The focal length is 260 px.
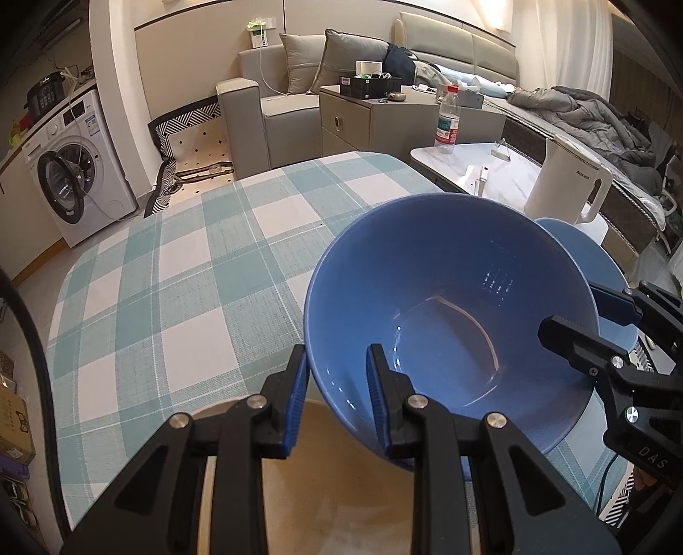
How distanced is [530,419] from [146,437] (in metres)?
0.295

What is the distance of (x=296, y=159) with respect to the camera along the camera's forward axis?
127.6 cm

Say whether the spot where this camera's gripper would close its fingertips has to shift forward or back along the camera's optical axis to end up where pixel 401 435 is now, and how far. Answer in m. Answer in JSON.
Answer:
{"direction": "back", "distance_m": 0.064}

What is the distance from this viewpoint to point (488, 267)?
0.172m

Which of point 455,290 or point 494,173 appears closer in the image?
point 455,290

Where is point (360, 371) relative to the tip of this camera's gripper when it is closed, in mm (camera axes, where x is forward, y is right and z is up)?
(13, 12, -15)

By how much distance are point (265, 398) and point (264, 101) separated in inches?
64.71

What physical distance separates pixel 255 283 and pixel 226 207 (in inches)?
6.69

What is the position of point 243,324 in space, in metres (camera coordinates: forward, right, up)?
(0.238, -0.093, -0.039)

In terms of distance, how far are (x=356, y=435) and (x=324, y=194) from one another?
0.343 m

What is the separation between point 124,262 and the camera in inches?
11.63

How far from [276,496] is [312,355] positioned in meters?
0.130

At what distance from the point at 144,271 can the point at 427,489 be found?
14.87 inches

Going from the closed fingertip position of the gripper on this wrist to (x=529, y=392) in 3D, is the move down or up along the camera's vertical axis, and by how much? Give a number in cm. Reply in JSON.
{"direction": "down", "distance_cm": 3.3}

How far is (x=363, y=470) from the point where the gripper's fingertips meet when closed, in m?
0.097

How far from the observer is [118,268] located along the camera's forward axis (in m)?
0.288

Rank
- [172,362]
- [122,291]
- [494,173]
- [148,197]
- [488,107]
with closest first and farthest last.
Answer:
[172,362]
[122,291]
[494,173]
[488,107]
[148,197]

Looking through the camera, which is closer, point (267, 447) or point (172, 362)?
point (267, 447)

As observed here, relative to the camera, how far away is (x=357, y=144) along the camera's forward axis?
79.8 centimetres

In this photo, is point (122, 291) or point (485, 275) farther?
point (122, 291)

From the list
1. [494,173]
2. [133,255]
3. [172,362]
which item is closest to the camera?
[172,362]

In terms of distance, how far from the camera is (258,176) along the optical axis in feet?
1.367

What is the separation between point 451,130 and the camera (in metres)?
0.639

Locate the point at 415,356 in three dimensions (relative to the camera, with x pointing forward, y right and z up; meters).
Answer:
(0.177, 0.054, -0.052)

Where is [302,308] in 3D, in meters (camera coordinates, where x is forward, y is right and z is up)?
(0.250, -0.036, -0.024)

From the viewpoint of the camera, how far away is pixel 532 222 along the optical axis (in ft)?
0.449

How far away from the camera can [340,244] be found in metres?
0.152
